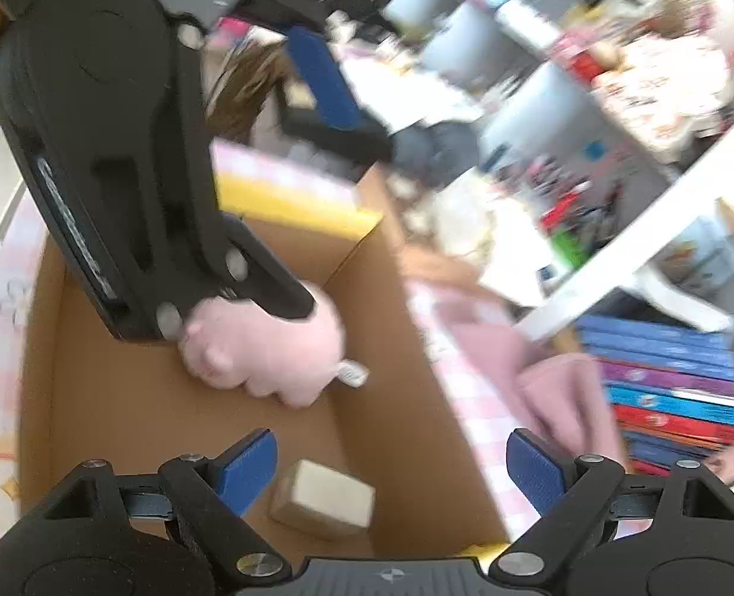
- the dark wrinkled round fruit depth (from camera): No dark wrinkled round fruit in view
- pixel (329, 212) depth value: 29.9 cm
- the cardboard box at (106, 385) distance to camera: 24.2 cm
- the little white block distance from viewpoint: 23.8 cm
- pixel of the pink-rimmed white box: Can't see any pink-rimmed white box
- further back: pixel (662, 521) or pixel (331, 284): Pixel (331, 284)
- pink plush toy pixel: (270, 350)
